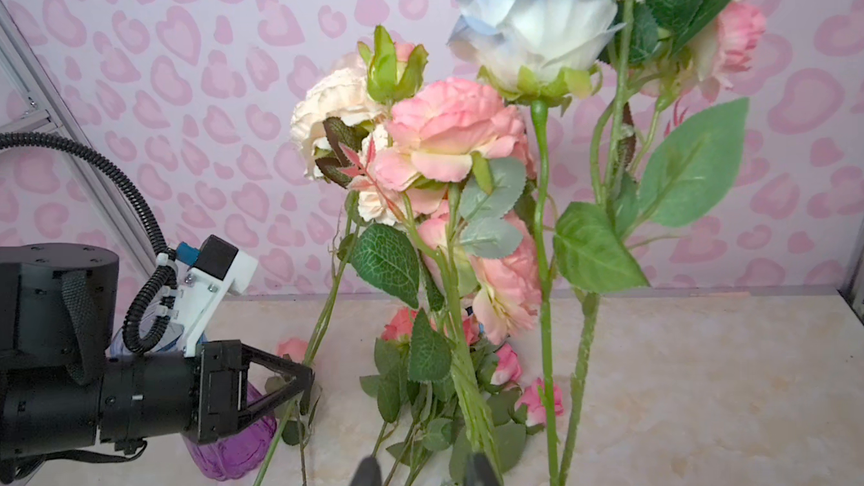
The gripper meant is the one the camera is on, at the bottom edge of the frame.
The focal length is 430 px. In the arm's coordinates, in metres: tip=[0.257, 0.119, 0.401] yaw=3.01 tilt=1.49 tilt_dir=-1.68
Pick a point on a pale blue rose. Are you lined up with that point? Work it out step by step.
Pale blue rose: at (537, 8)
Spot straight below the gripper: below the image
Offset right in the image ≈ 0.065 m
Offset up in the image ≈ 0.136 m
Image right, in the arm's axes = (cos(yaw), sin(yaw)) = (cos(3.01), sin(3.01)) = (-0.991, 0.131)
Image up, in the arm's axes = (-sin(yaw), cos(yaw)) = (-0.131, -0.991)
Move = offset right × image right + offset up × image up = 0.065 × (-0.991, 0.131) + 0.136 × (-0.131, -0.991) = (-0.082, -0.126) m
New position = tip + move = (0.257, 0.119) + (-0.082, -0.126) = (0.175, -0.007) m
Length of the move = √((-0.082)² + (-0.126)²) = 0.150 m
Lined up (within 0.02 m)? 0.150 ≥ 0.02, so no
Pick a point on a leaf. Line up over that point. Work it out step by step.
Leaf: at (693, 163)
Spot straight below the gripper: below the image
Offset right in the image ≈ 0.117 m
Offset up in the image ≈ 0.109 m
Image right, in the arm's axes = (cos(yaw), sin(yaw)) = (cos(3.01), sin(3.01)) = (-0.991, 0.131)
Image up, in the arm's axes = (-sin(yaw), cos(yaw)) = (-0.131, -0.991)
Move = offset right × image right + offset up × image up = 0.117 × (-0.991, 0.131) + 0.109 × (-0.131, -0.991) = (-0.130, -0.093) m
New position = tip + move = (0.257, 0.119) + (-0.130, -0.093) = (0.127, 0.026) m
Length of the move = √((-0.130)² + (-0.093)²) = 0.160 m
Lined up before the move (within 0.02 m)? 0.160 ≥ 0.02, so no
